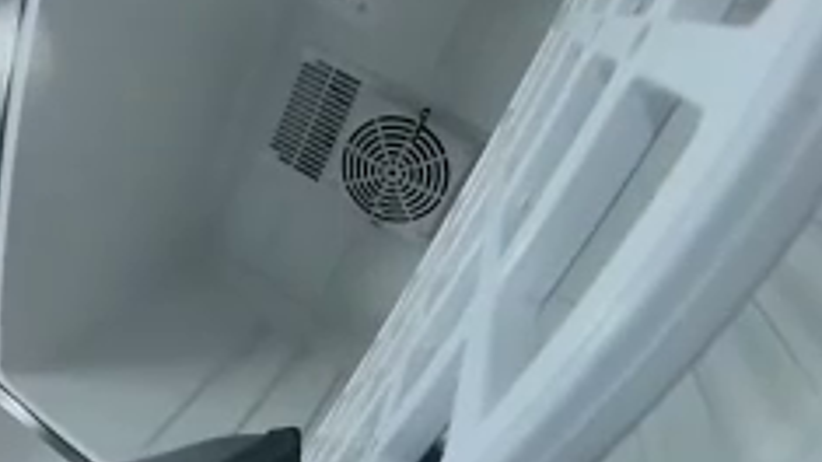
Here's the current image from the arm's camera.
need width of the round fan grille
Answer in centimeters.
Looks like 8.0 cm.

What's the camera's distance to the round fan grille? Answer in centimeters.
37.9 cm, roughly.

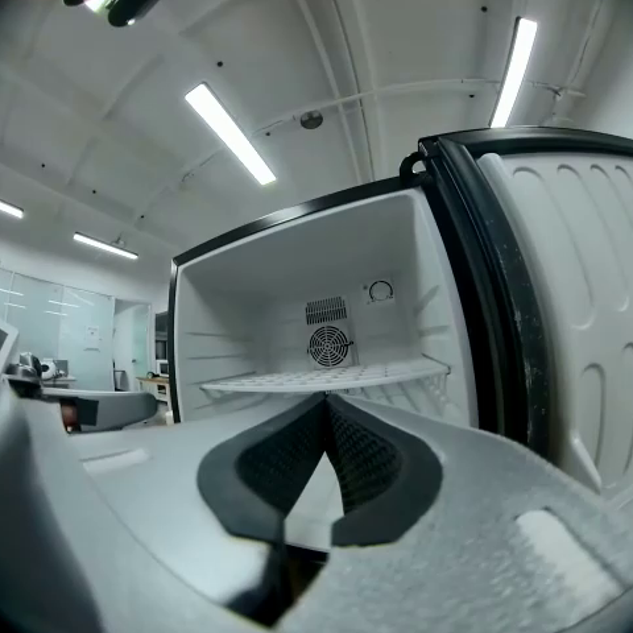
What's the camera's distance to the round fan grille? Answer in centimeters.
39.0 cm, roughly.

